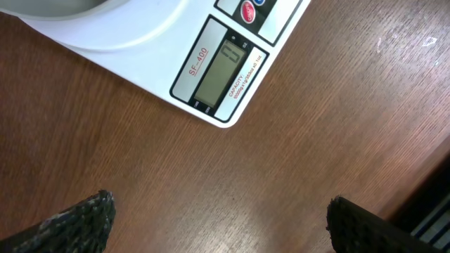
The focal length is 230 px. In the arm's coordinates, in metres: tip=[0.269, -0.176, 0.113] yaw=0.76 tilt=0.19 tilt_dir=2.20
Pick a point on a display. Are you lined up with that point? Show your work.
Display: at (230, 55)
Spot straight below the gripper: (221, 128)
Gap right in the picture ~ 0.007 m
Gap up in the picture ~ 0.064 m
Picture right, in the arm's axes = (cos(yaw), sin(yaw)) = (cos(0.76), sin(0.76)) = (0.725, 0.689)
Picture up, in the arm's axes = (-sin(yaw), cos(yaw)) = (-0.689, 0.725)
Move = gap right * picture right + gap up * picture up = 0.007 * (0.725, 0.689) + 0.064 * (-0.689, 0.725) = (-0.039, 0.051) m
Goal = tip + move = (0.269, -0.176) + (-0.039, 0.051) = (0.230, -0.125) m
Distance to move = sqrt((-0.039)**2 + 0.051**2) = 0.064 m
Lined up (within 0.02 m)? 0.064 >= 0.02, so no
